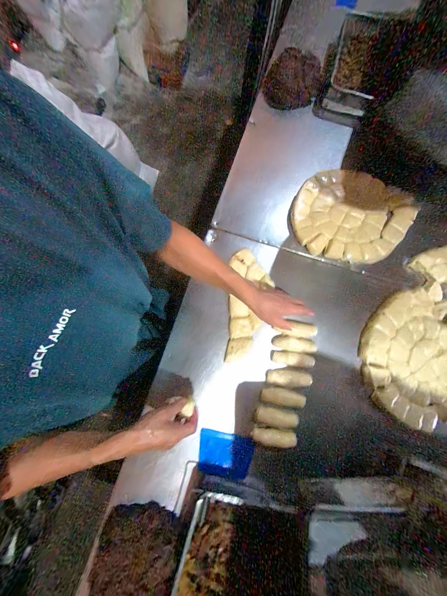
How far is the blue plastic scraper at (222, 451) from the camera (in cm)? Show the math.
Edge pixels: (199, 447), (252, 458)
True size ≈ 12.6 cm
Size in pixels = √((252 - 199)² + (458 - 447)²) = 54 px
Focal length ≈ 210 px
Distance from the camera = focal length · true size / size in pixels = 210 · 12.6 / 54 = 49.0 cm
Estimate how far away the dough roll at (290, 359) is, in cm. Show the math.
Edge pixels: (270, 356), (314, 362)
True size ≈ 11.0 cm
Size in pixels = √((314 - 270)² + (362 - 356)²) = 44 px
Distance from the camera = focal length · true size / size in pixels = 210 · 11.0 / 44 = 52.5 cm
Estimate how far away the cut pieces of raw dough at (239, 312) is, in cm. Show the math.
Edge pixels: (245, 248), (239, 360)
True size ≈ 28.9 cm
Size in pixels = √((245 - 239)² + (360 - 248)²) = 112 px
Distance from the camera = focal length · true size / size in pixels = 210 · 28.9 / 112 = 54.2 cm
